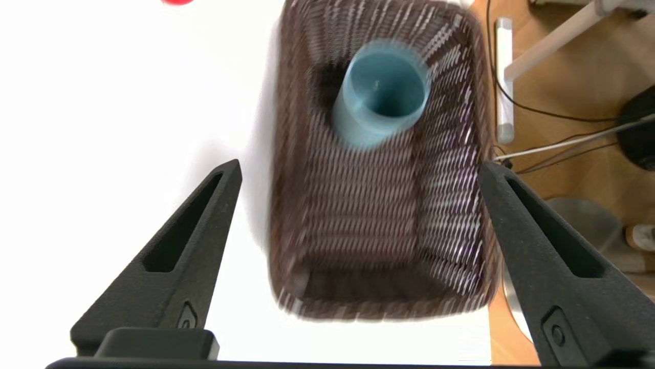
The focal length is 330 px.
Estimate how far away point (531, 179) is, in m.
1.182
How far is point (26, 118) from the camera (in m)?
0.344
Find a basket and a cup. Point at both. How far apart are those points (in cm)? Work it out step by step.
Basket: at (385, 252), depth ≈ 38.0 cm
Cup: at (380, 101), depth ≈ 38.3 cm
Difference in the image plane ≈ 17.3 cm
Depth difference = 38.3 − 38.0 = 0.3 cm
Total distance = √(difference in the image plane² + depth difference²) = √(17.3² + 0.3²) = 17.3 cm
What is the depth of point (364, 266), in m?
0.373
